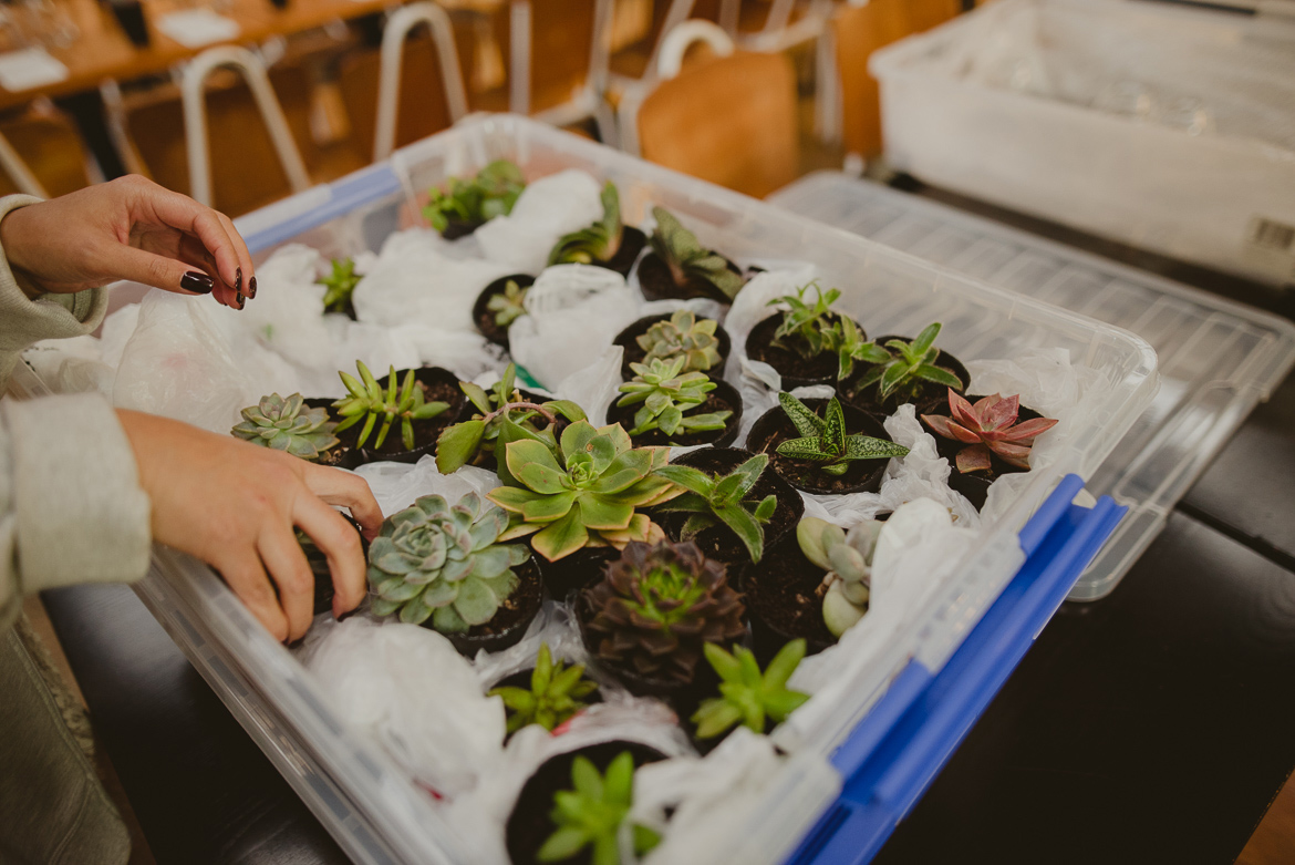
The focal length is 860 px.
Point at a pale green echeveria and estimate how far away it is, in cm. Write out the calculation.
Location: (443, 564)
Endpoints: (370, 578), (527, 549)
Apparent size = √((527 - 370)² + (578 - 549)²) = 160 px
Physical size ≈ 8.4 cm
Depth = focal length × physical size / apparent size = 860 × 8.4 / 160 = 45.1 cm
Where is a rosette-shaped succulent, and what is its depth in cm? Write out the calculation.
Location: (663, 610)
Endpoints: (587, 626), (741, 596)
Apparent size = √((741 - 587)² + (626 - 596)²) = 157 px
Physical size ≈ 7.7 cm
Depth = focal length × physical size / apparent size = 860 × 7.7 / 157 = 42.2 cm
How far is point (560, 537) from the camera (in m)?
0.475
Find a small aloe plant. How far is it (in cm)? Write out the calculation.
Location: (830, 438)
Endpoints: (778, 402), (905, 454)
Apparent size = √((905 - 778)² + (454 - 402)²) = 137 px
Physical size ≈ 8.2 cm
Depth = focal length × physical size / apparent size = 860 × 8.2 / 137 = 51.5 cm
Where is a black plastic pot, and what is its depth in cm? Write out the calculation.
Location: (809, 470)
Endpoints: (750, 434), (884, 467)
Apparent size = √((884 - 750)² + (467 - 434)²) = 138 px
Physical size ≈ 8.6 cm
Depth = focal length × physical size / apparent size = 860 × 8.6 / 138 = 53.6 cm
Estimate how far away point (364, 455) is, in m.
0.572
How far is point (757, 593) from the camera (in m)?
0.469
